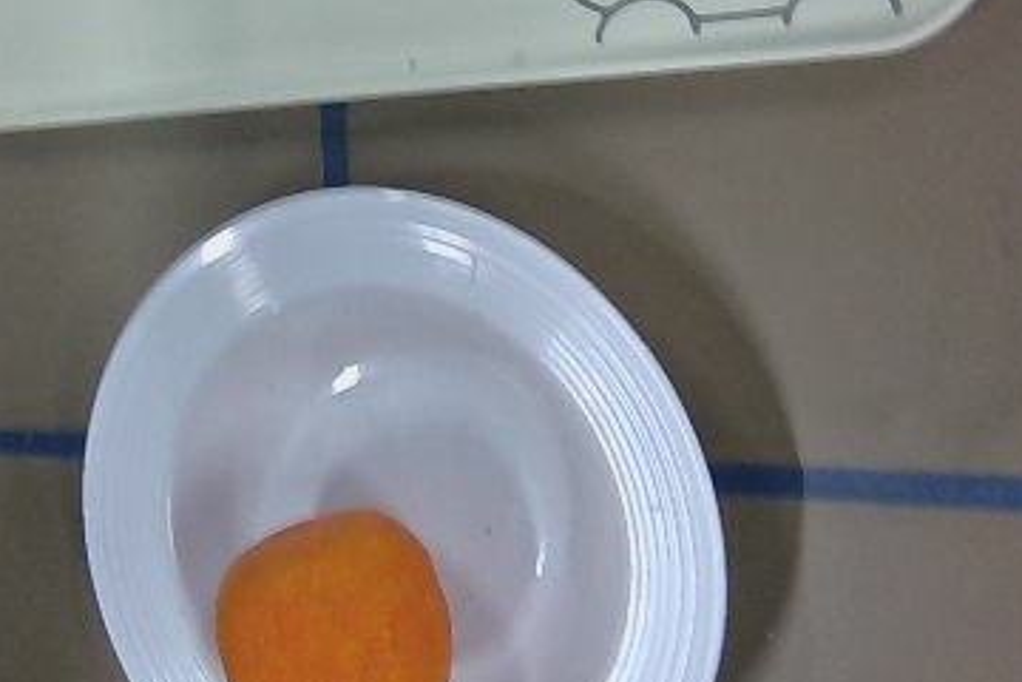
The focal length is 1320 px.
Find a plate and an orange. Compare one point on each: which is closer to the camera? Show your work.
Plate: at (361, 348), depth: about 43.3 cm
Orange: at (330, 612), depth: about 39.0 cm
Comparison: 39.0 < 43.3
Closer to the camera: orange
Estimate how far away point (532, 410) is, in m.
0.41
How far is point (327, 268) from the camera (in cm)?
41.9
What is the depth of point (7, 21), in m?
0.49
